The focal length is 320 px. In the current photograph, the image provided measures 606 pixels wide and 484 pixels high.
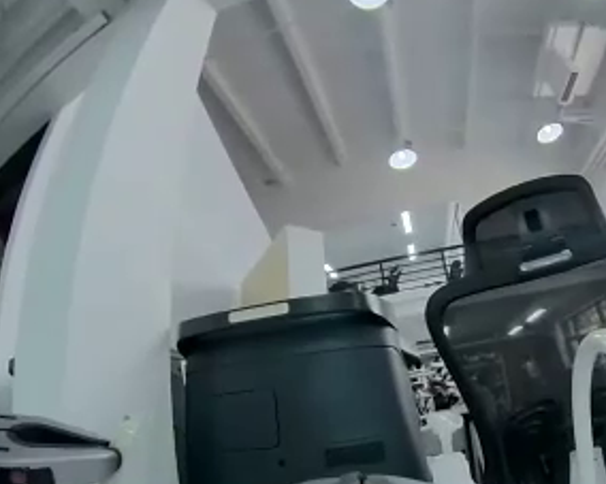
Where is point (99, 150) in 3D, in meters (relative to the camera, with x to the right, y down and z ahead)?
(-0.421, -0.201, 0.644)

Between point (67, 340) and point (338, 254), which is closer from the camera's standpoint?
point (67, 340)

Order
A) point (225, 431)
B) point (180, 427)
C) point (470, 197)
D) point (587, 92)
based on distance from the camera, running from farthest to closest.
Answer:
point (470, 197), point (587, 92), point (180, 427), point (225, 431)

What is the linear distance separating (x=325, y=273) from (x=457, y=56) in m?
5.198

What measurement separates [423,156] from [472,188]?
1259mm

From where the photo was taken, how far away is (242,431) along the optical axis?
0.601 metres

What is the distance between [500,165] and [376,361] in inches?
276.42

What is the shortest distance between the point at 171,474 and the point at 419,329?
4.967 m

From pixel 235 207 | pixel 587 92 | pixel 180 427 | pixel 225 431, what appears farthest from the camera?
pixel 587 92

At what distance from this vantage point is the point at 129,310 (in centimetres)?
60.3

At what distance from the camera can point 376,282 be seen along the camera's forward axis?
6.382 m

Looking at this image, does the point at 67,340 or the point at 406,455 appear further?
the point at 406,455

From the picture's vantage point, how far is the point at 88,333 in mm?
499

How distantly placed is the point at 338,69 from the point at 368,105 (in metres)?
0.895

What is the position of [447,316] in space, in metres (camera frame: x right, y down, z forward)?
(0.294, 0.147, 0.603)

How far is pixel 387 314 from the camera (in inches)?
25.96

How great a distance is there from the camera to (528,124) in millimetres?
5479

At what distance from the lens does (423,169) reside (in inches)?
255.22

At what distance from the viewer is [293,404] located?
595 mm

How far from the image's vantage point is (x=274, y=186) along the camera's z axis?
7.374 meters

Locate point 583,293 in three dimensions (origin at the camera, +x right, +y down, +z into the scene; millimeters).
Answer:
(501, 70, 445)

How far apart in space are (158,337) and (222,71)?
6042mm

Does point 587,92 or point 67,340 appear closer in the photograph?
point 67,340
